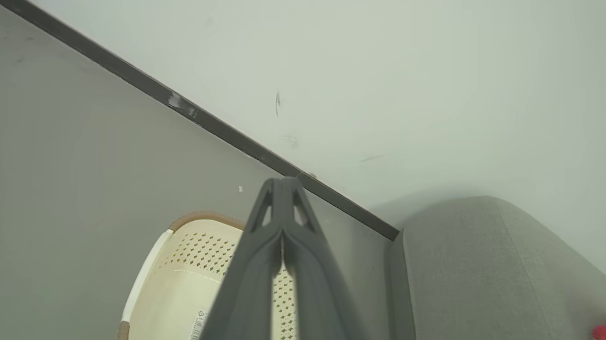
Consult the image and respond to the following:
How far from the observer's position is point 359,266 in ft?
2.693

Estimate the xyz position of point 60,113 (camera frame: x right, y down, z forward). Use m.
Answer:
(-0.473, -0.110, 0.548)

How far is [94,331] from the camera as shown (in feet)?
1.325

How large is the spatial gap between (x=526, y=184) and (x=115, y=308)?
0.888 meters

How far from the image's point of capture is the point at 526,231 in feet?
1.998

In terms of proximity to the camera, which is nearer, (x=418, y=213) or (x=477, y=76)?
(x=477, y=76)

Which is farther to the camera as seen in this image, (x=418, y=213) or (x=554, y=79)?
(x=418, y=213)

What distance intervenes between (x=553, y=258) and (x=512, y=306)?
6.17 inches

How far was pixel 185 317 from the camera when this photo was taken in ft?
1.574

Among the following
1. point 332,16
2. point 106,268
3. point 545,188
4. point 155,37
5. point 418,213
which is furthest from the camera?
point 418,213

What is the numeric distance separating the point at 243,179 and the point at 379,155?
1.113 ft

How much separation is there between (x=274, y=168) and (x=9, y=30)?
2.198ft

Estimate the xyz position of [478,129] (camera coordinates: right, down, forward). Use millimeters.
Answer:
(376, -87, 645)

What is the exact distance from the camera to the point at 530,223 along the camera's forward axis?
0.649 metres

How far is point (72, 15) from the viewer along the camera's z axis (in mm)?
598

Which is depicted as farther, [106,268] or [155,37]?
[155,37]

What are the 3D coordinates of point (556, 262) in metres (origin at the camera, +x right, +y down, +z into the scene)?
(0.484, 0.178, 0.570)

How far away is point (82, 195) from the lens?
495 millimetres

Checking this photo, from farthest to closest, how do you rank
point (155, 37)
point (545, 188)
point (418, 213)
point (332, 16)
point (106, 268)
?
point (418, 213), point (545, 188), point (155, 37), point (332, 16), point (106, 268)

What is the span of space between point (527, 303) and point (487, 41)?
453mm

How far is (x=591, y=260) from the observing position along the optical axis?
2.853 feet

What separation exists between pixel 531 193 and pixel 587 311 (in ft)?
1.018

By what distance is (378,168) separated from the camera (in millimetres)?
775
